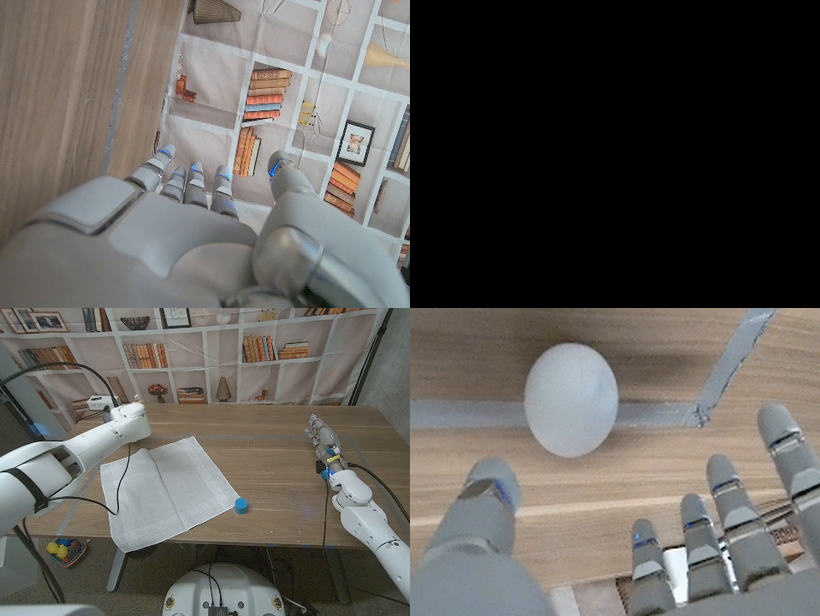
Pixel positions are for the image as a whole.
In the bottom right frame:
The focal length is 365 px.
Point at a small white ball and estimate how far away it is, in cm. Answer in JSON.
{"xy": [572, 399], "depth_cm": 15.6}
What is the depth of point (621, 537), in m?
0.38
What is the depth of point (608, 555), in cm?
41.1
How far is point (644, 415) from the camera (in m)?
0.24
